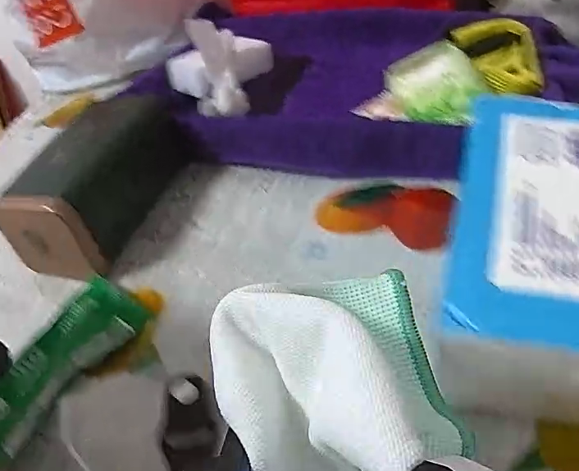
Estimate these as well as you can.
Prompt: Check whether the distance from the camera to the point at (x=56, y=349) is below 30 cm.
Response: yes

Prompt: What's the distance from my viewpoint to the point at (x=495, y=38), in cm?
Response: around 35.9 cm

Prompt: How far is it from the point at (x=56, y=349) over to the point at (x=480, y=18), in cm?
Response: around 42.1 cm

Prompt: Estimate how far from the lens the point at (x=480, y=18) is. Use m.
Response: around 0.404 m

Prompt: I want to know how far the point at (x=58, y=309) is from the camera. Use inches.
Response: around 11.5 in

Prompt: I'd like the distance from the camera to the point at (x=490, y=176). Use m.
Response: around 0.207 m

